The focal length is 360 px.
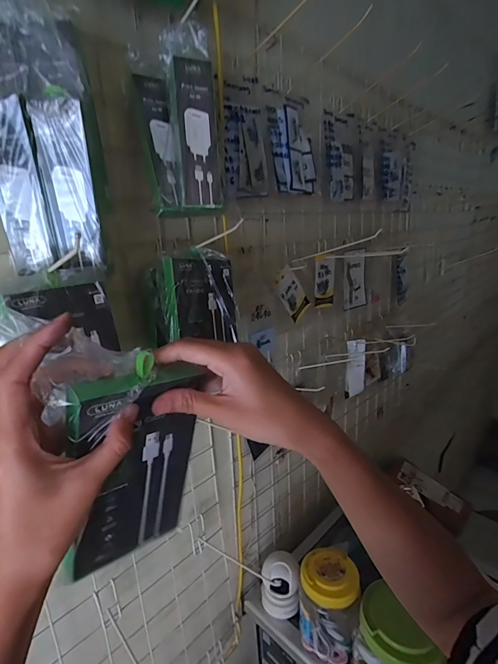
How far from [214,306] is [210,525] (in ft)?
1.474

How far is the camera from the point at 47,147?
32.0 cm

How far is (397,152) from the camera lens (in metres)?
0.841

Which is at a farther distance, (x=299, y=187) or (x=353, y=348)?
(x=353, y=348)

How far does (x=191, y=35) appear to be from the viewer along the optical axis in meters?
0.392

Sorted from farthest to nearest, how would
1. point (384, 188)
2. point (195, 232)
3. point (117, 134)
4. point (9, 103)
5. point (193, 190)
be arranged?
point (384, 188) → point (195, 232) → point (117, 134) → point (193, 190) → point (9, 103)

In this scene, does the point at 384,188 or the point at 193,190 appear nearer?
the point at 193,190

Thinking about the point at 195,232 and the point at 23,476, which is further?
the point at 195,232

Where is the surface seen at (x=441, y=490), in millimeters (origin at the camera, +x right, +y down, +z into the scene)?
(603, 497, 1128)

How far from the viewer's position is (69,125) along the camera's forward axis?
317 mm

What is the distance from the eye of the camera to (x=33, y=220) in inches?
13.57

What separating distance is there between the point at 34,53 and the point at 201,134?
16.2 centimetres

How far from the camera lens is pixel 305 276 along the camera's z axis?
73.2 centimetres

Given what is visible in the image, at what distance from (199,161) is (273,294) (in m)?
0.319

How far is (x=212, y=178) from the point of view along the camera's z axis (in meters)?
0.411

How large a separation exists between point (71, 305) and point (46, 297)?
0.073ft

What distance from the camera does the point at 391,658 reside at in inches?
19.65

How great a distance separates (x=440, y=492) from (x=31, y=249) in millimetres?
1261

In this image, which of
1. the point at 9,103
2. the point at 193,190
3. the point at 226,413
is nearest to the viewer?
the point at 226,413

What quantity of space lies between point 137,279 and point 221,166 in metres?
0.188

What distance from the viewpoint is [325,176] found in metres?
0.709

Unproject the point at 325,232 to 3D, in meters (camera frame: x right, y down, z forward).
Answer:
(0.161, -0.208, 0.754)

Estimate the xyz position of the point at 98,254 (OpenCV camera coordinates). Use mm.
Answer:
(-154, -79, 368)
